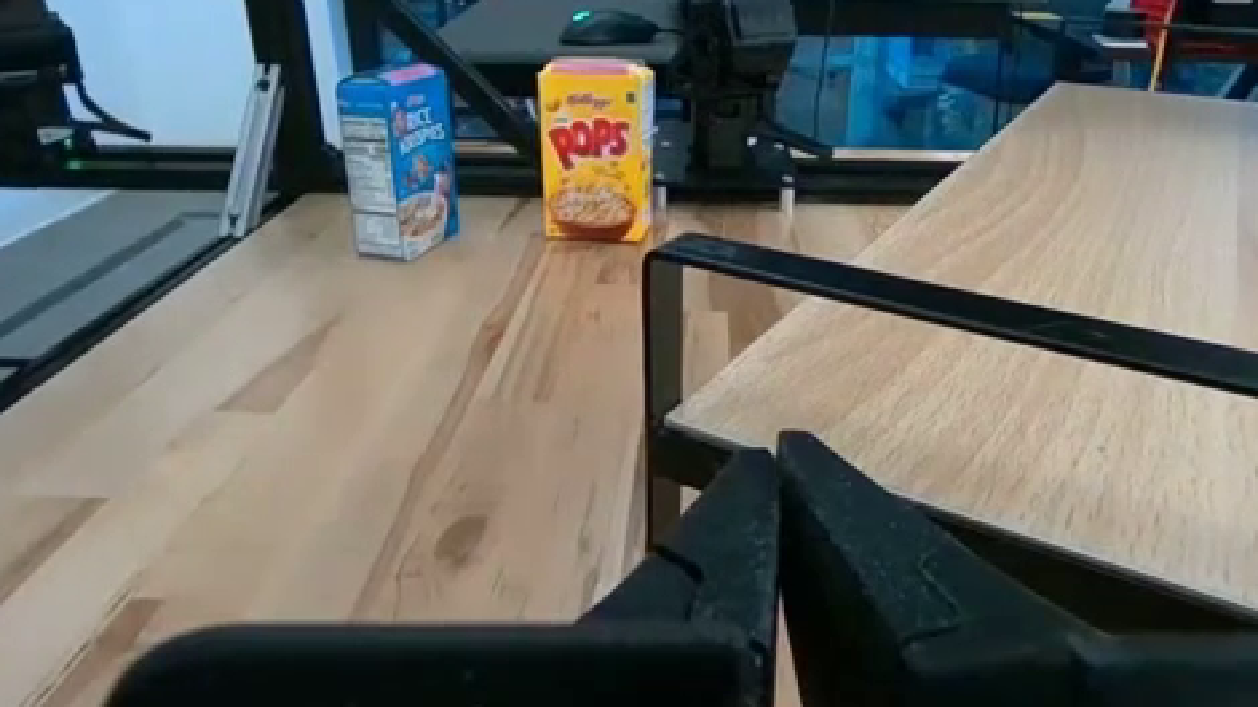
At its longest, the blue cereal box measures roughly 13.0 cm.
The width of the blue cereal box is 7.3 cm.
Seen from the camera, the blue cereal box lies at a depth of 57.0 cm.
